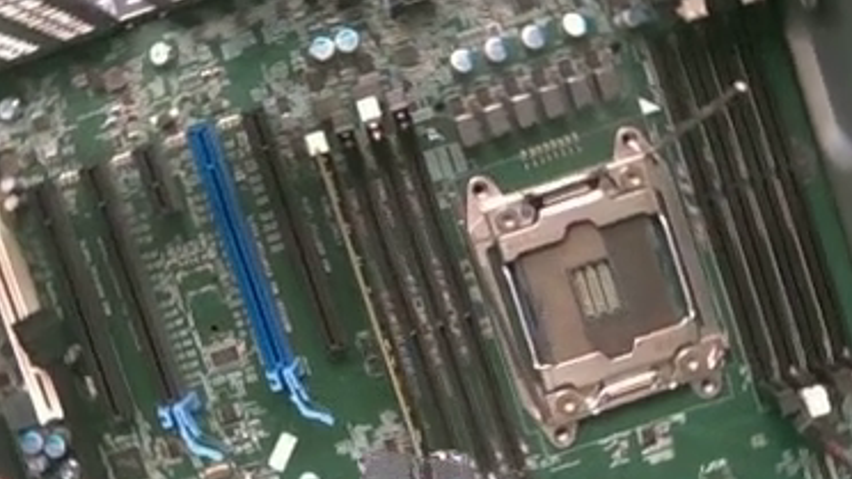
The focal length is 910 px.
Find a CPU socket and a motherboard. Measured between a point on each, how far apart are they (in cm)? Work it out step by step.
CPU socket: at (589, 260), depth ≈ 32.4 cm
Motherboard: at (466, 186), depth ≈ 32.6 cm
Difference in the image plane ≈ 5.1 cm
Depth difference = 32.6 - 32.4 = 0.2 cm
Straight-line distance = sqrt(difference in the image plane^2 + depth difference^2) = sqrt(5.1^2 + 0.2^2) = 5.1 cm
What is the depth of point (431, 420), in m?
0.326
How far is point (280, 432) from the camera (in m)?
0.331
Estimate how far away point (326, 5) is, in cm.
32.3
